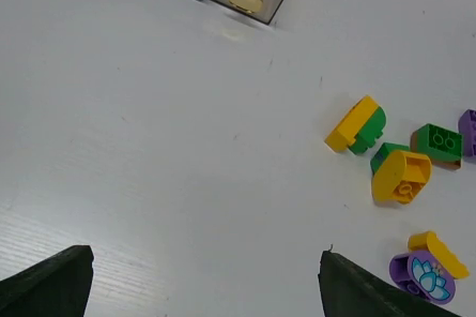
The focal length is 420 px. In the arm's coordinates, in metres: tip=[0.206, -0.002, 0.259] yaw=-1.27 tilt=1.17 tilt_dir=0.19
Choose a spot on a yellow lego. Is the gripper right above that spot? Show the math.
Yellow lego: at (428, 240)
Going straight down, the gripper lands at: (143, 302)
Error right in the picture ≈ 0.290 m
Error up in the picture ≈ 0.069 m
Picture right, in the arm's axes = (cos(yaw), sin(yaw)) = (cos(-1.27), sin(-1.27)) = (0.296, -0.955)
Picture up, in the arm's axes = (-sin(yaw), cos(yaw)) = (0.955, 0.296)
Move = error right × picture right + error up × picture up = 0.290 × (0.296, -0.955) + 0.069 × (0.955, 0.296) = (0.152, -0.257) m
Goal = tip + move = (0.206, -0.002) + (0.152, -0.257) = (0.358, -0.259) m
Distance to move = √(0.152² + (-0.257)²) = 0.299 m
Lined up (within 0.02 m)? 0.299 ≥ 0.02, so no
